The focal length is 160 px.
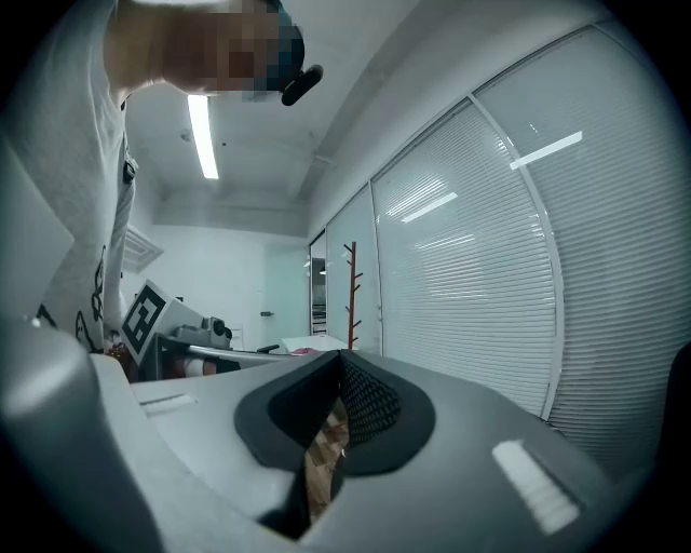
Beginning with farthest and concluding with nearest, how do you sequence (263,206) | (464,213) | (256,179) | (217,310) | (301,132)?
(263,206)
(256,179)
(217,310)
(301,132)
(464,213)

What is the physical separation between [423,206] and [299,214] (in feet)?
9.63

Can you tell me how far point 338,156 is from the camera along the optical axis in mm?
2187

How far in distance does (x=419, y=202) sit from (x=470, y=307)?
745 mm

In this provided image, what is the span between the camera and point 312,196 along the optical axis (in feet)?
10.53

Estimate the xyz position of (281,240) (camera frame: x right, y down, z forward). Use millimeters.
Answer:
(-1271, -650, 3100)

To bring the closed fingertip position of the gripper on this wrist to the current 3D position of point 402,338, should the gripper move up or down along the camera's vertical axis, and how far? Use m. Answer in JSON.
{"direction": "down", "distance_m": 0.415}

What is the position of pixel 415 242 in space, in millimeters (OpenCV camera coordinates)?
(478, -207, 1051)

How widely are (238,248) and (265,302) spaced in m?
1.14

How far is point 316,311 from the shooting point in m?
3.18

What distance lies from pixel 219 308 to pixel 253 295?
2.135 ft

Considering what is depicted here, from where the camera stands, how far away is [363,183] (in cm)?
158.0

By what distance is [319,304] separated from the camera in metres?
3.21

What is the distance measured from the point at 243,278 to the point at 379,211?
102.10 inches

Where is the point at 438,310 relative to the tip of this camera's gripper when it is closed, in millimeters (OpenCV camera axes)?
(557, 168, 760)

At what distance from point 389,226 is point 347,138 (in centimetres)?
174.0

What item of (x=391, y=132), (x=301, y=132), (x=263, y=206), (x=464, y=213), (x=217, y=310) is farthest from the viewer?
(x=263, y=206)

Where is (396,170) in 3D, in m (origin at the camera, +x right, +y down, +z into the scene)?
(0.437, -0.869, 1.213)

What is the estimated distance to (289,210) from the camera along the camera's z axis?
129.40 inches

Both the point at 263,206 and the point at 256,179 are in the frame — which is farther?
the point at 263,206

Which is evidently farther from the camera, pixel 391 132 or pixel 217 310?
pixel 217 310

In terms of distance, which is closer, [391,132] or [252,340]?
[391,132]

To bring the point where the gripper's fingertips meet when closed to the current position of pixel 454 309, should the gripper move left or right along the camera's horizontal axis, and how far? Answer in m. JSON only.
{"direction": "right", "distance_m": 0.605}

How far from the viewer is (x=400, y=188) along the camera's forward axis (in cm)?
118.1

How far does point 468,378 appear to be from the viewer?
643mm

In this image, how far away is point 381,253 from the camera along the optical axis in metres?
1.34

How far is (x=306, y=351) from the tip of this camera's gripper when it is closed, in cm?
152.1
